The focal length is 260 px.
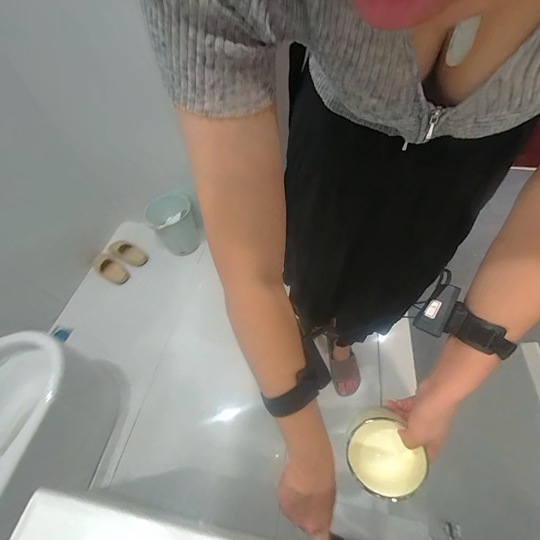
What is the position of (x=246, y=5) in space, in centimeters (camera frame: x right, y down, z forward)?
(-1.4, -16.1, 15.8)

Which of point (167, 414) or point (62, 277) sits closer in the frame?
point (167, 414)

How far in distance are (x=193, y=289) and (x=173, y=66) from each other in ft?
4.052

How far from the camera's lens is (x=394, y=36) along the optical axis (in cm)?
19.2

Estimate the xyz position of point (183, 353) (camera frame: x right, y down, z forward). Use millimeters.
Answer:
(-402, 393, 1210)

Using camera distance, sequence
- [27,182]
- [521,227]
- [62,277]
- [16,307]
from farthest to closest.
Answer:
1. [62,277]
2. [16,307]
3. [27,182]
4. [521,227]

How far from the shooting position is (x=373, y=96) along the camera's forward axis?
23.4 cm

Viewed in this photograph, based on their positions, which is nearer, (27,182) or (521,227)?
(521,227)

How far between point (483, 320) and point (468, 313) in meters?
0.018

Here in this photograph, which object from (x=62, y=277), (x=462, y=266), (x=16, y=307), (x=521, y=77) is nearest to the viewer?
(x=521, y=77)

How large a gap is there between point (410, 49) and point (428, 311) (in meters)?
0.284

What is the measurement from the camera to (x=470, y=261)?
26.78 inches

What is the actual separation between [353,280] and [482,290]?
312mm

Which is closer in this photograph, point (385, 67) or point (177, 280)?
point (385, 67)

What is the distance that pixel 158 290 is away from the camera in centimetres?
135.4

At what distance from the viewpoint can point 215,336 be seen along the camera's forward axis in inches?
50.26

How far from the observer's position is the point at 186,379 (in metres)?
1.172

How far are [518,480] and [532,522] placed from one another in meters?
0.043

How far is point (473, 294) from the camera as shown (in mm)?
322

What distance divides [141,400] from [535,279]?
126.0cm

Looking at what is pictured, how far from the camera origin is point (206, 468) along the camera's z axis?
102.7cm

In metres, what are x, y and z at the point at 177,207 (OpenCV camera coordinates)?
(-0.494, -0.330, 1.384)

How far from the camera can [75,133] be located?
70.0 cm
